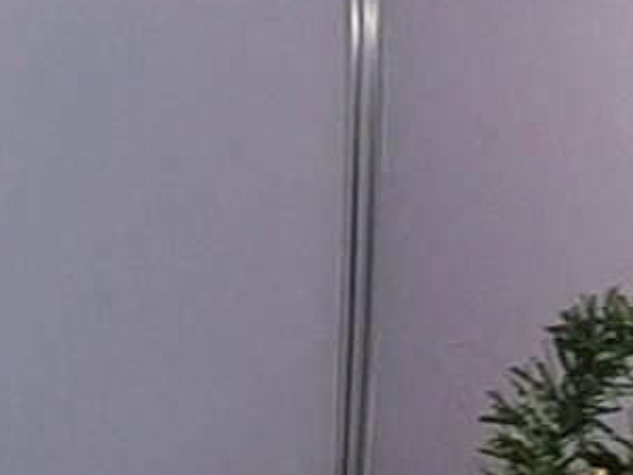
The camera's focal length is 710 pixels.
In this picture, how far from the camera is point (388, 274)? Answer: 87.2 centimeters or so.
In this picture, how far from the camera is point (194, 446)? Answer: 69.3 centimeters or so.
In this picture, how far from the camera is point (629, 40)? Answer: 65.9 centimeters or so.
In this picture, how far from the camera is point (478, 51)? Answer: 76.3 centimeters or so.
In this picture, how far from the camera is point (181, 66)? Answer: 62.7 centimeters or so.
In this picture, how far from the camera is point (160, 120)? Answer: 61.4 centimeters or so.
